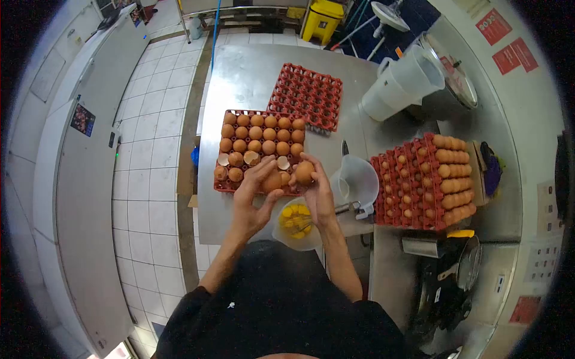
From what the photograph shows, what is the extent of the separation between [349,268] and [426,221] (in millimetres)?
290

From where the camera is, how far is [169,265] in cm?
120.0

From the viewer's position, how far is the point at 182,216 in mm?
1274

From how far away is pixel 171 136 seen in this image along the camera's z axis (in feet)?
4.47

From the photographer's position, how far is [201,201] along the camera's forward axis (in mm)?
605

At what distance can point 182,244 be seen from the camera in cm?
126.3

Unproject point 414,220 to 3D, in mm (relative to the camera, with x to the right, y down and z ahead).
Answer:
(404, 135, 483)

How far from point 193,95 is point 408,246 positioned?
6.172 ft

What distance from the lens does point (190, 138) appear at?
1.33m

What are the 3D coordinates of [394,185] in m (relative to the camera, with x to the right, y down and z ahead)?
(0.385, 0.026, 0.592)

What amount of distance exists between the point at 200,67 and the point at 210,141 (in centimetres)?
150.9

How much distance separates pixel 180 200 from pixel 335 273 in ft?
4.33

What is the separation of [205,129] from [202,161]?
0.13 metres

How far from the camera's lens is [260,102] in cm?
69.2

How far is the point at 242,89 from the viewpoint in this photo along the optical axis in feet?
2.29

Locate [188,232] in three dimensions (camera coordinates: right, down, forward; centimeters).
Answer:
(-78.2, 42.2, 124.7)

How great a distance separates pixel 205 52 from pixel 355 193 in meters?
2.17

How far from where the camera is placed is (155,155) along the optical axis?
1.31 meters
